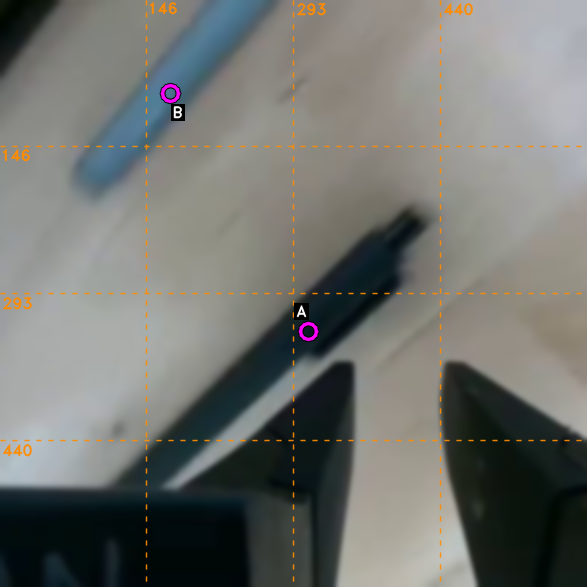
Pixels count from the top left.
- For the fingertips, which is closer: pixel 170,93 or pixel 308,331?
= pixel 308,331
